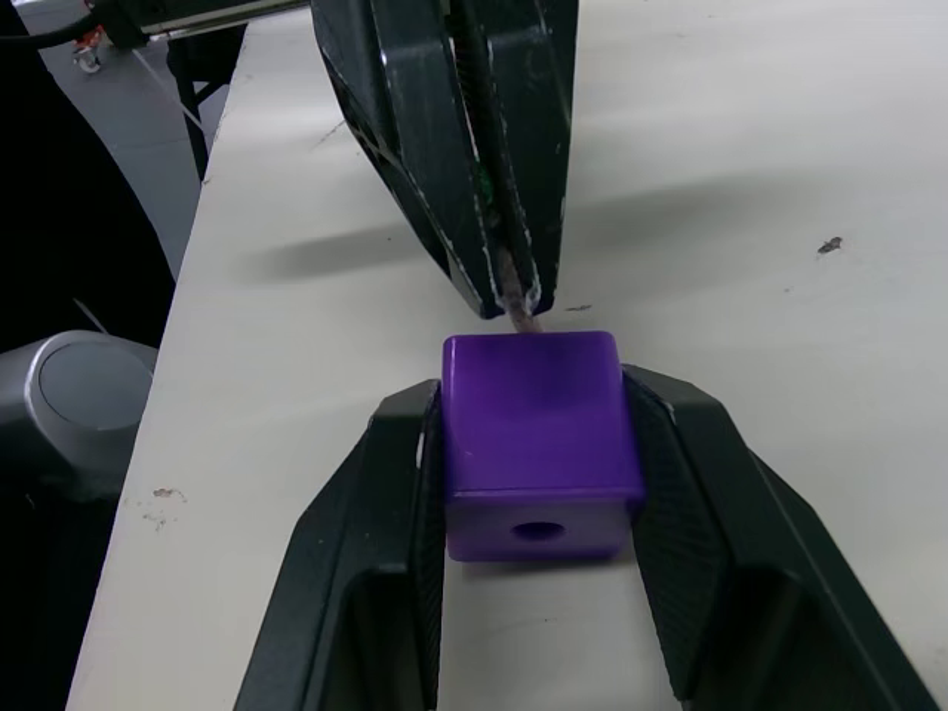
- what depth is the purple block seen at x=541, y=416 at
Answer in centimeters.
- around 8.3 cm
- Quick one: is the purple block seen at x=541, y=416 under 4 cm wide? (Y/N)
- Y
